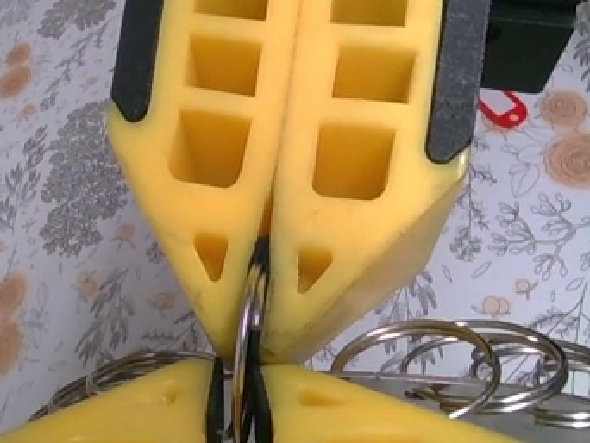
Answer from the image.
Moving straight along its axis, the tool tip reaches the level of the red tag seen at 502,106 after 33.8 centimetres.
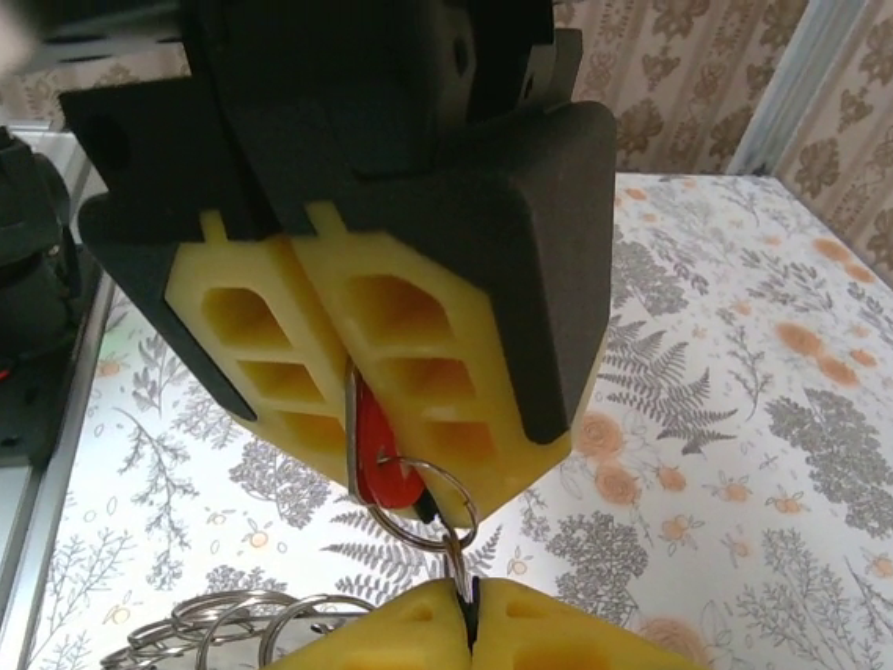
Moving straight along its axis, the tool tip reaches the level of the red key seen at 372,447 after 0.8 centimetres.
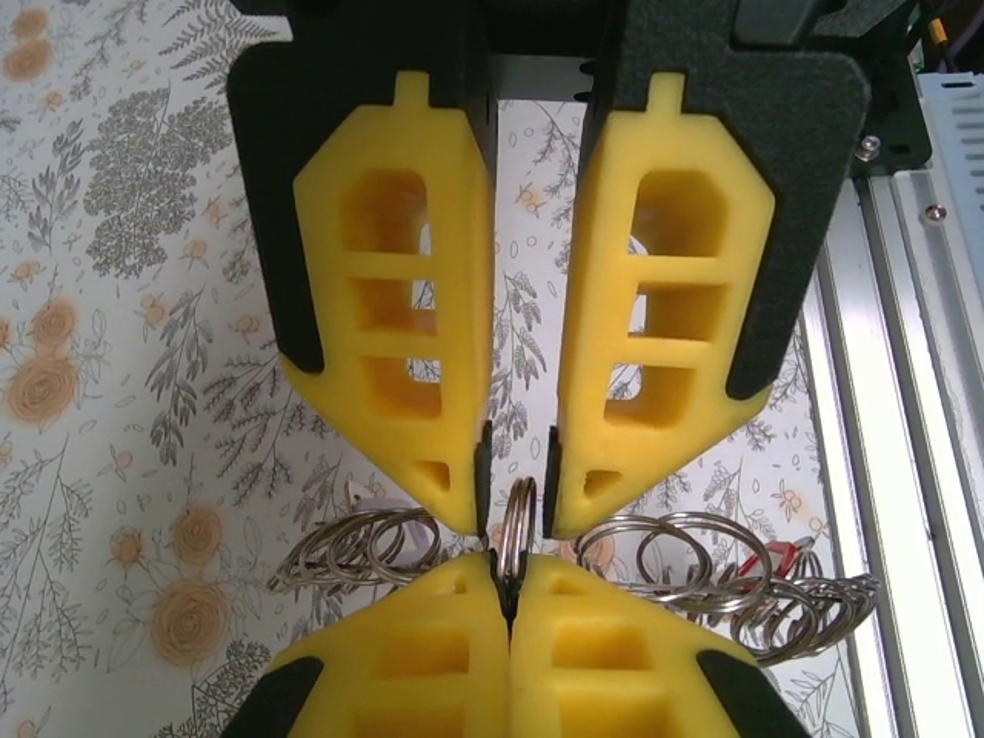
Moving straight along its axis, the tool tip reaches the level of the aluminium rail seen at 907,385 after 19.4 centimetres.
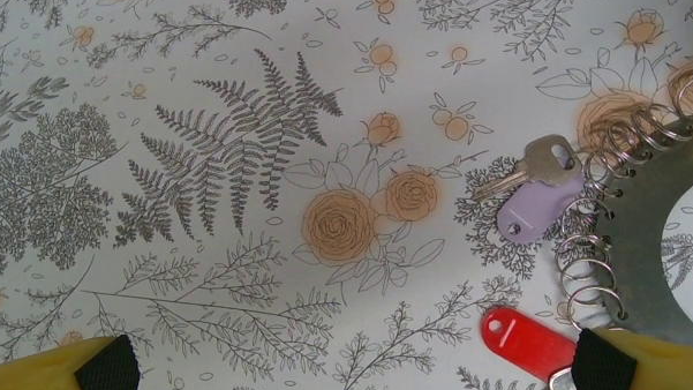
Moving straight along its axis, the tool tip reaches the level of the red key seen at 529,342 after 8.5 centimetres.
